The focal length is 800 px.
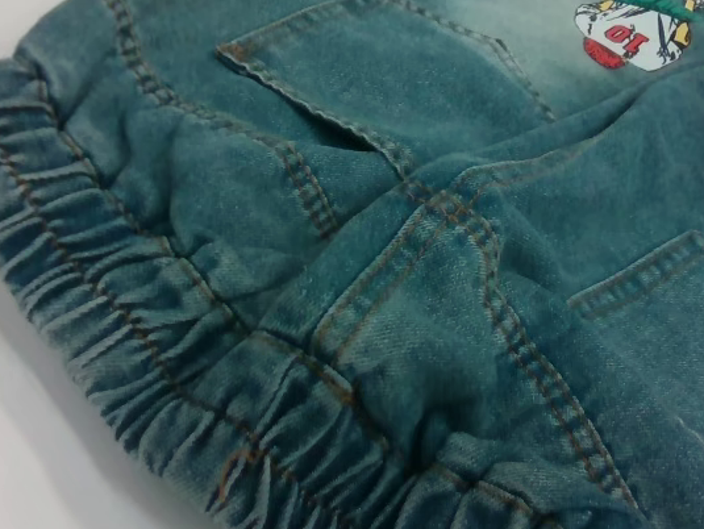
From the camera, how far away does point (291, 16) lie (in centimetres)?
32.6

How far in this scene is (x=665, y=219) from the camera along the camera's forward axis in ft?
0.998

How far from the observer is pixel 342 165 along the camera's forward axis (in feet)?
0.865

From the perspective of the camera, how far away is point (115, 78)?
26.1cm

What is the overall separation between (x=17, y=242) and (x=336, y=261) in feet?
0.280

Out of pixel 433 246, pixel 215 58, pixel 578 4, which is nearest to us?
pixel 433 246

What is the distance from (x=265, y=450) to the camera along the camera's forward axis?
7.48 inches

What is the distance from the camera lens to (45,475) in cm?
18.7

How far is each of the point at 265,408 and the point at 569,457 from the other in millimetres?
81

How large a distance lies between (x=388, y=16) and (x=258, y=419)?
0.742ft

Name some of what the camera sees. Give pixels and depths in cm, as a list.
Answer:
- gathered waist (119, 349): 20.0 cm

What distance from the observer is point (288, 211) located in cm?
24.3

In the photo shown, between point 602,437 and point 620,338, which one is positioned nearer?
point 602,437

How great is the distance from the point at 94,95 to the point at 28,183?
0.044 meters

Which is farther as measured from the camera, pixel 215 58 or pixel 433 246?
pixel 215 58

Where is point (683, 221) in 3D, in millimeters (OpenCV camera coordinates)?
(125, -16, 309)

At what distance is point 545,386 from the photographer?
0.726 feet

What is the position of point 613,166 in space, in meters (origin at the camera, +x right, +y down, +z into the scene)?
(0.096, -0.036, 0.298)
